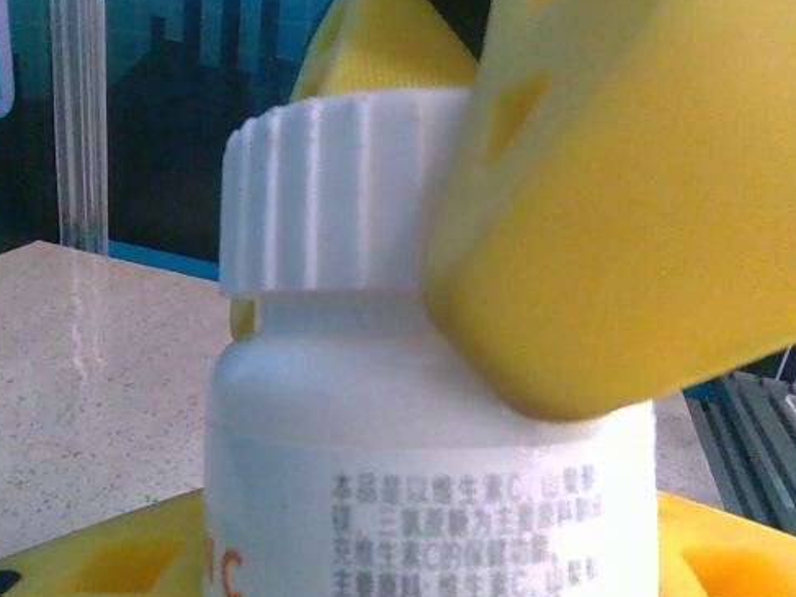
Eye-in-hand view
Am I supposed to move up or down in my camera frame to point at the cap?
Answer:
up
Am I supposed to move up or down in my camera frame to point at the white bottle?
Answer:
up
Estimate how far the cap sits to the left or right of the gripper tips. In cm, please.
Answer:
left: 0.7
How far must I translate sideways so my jaws align with the white bottle in cm?
Answer:
left: 0.3
